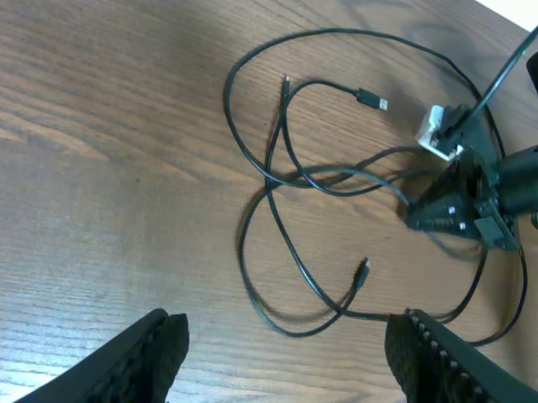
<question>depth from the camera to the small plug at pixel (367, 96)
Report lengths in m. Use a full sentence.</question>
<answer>Seen from the camera, the small plug at pixel (367, 96) lies at a depth of 0.415 m.</answer>
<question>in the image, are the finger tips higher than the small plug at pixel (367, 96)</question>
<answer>No.</answer>
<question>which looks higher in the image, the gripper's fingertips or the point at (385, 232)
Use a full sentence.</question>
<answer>In the image, the point at (385, 232) appears higher than the gripper's fingertips.</answer>
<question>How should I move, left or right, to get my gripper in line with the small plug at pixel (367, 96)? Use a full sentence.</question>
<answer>Relative to the gripper, the small plug at pixel (367, 96) is on the right.</answer>
